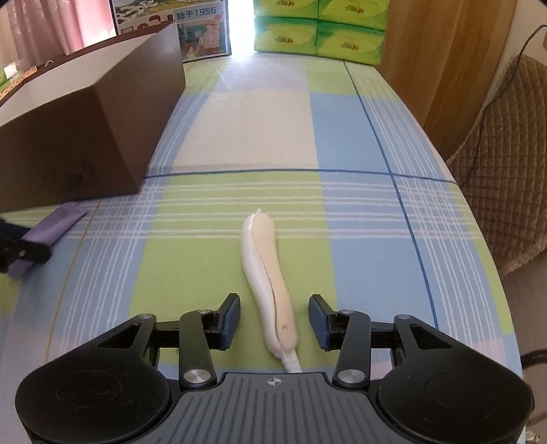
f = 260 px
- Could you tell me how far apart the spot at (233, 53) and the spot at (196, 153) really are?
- 35.4 cm
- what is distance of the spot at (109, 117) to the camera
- 16.6 cm
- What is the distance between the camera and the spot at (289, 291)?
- 17.8 cm
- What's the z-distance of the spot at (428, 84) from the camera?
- 58.3 cm
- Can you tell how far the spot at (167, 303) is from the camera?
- 17.0 cm
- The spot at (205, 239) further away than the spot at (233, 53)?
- no
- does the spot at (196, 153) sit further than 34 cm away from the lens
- no
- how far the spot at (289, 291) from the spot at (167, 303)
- 8.7 cm
